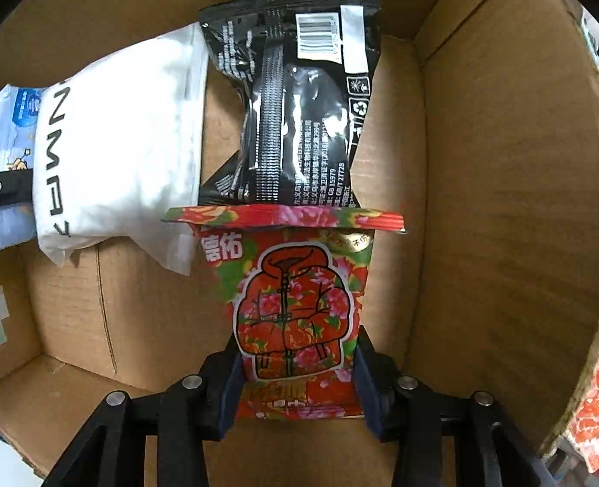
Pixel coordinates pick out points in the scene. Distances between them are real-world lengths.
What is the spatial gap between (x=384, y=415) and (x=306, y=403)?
0.137 feet

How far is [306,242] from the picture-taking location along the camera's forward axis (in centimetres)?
8.1

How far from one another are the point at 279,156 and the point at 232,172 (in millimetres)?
21

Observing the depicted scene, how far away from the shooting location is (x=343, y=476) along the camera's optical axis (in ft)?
0.33

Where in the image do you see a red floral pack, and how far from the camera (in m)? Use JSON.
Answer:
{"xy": [297, 302], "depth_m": 0.086}

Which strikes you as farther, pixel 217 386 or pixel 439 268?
pixel 439 268

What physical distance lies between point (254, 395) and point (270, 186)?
0.262 feet

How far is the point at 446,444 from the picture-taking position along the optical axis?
7.8cm

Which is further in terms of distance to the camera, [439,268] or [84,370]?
[84,370]

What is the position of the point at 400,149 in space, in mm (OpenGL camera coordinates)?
(51, 49, -123)

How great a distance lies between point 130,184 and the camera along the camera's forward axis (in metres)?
0.08

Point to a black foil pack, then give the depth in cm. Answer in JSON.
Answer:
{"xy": [297, 98], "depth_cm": 8.2}

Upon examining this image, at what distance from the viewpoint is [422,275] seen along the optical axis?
13.1 centimetres

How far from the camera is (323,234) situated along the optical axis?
0.08 meters

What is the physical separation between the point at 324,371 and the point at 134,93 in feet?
0.43

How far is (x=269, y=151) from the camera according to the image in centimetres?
8.4

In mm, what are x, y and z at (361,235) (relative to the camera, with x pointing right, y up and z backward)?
(19, 2, -80)

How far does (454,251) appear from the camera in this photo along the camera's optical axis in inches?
4.03
